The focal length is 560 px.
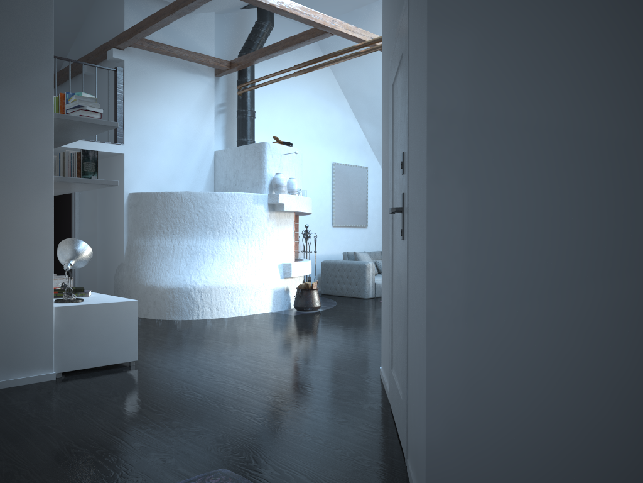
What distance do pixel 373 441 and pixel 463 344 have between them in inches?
46.0

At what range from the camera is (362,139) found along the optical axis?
1098cm

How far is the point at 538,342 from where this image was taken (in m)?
1.59

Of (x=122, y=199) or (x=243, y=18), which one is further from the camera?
(x=243, y=18)

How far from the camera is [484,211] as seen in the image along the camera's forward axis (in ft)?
5.61

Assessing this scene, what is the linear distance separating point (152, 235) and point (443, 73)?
6043 millimetres

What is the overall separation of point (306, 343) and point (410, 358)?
10.0 feet

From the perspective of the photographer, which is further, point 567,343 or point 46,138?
point 46,138

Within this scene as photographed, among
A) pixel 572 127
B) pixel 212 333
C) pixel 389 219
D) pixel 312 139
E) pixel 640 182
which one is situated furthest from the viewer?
pixel 312 139

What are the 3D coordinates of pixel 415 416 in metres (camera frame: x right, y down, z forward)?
(0.36, 0.67, 2.15)

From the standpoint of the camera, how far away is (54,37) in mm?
8502

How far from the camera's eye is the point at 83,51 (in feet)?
27.7

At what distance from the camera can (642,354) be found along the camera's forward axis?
140 centimetres

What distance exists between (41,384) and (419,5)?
3.37m

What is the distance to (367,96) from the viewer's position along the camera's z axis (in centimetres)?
1030

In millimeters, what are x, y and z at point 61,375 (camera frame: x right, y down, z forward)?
(-1844, 948, 3955)

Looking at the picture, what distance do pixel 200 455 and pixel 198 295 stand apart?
4.36m

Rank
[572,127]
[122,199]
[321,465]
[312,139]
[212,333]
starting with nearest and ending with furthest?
[572,127], [321,465], [212,333], [122,199], [312,139]

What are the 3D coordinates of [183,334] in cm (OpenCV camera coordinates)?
(-142, 96, 575)

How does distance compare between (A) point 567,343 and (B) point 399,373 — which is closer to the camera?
(A) point 567,343

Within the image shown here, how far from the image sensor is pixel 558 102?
1.55 metres

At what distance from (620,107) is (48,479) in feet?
8.06

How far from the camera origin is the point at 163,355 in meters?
4.70
